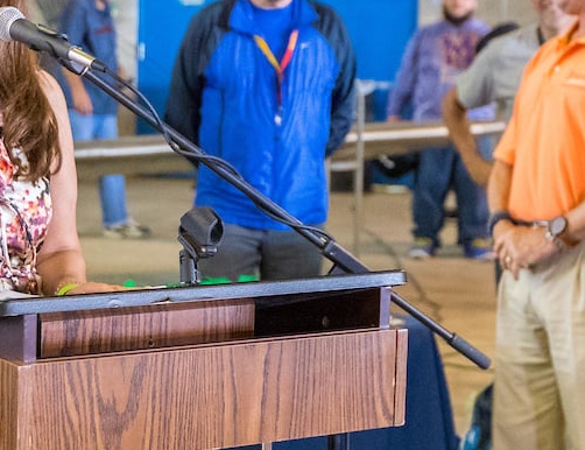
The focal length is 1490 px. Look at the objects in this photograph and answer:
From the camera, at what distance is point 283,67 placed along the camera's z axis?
400 cm

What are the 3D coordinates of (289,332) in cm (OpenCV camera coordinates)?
(0, 12, 166)

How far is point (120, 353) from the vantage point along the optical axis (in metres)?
1.40

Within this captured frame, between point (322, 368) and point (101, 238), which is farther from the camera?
point (101, 238)

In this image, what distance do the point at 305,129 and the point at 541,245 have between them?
3.55 ft

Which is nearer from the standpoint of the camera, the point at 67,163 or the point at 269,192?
the point at 67,163

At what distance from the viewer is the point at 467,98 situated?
15.1ft

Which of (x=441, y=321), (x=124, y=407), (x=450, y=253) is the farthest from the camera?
(x=450, y=253)

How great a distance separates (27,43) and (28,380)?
0.40 metres

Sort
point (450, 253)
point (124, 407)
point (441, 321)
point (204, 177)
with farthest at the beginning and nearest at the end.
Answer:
point (450, 253), point (441, 321), point (204, 177), point (124, 407)

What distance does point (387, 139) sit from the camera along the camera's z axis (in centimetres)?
747

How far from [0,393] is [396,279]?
1.50ft

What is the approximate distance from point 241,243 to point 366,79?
8.74 metres

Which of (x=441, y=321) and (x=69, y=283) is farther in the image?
(x=441, y=321)

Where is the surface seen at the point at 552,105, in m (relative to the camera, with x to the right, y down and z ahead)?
(0.53, -0.24, 3.16)

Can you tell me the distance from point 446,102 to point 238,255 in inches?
31.9

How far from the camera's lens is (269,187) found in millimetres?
3989

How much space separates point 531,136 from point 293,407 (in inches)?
71.5

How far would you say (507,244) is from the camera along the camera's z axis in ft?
10.4

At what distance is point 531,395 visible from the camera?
330 centimetres

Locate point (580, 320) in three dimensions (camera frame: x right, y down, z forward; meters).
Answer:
(0.59, 0.20, 3.14)

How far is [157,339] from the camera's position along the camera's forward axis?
150 cm

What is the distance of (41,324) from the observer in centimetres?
141
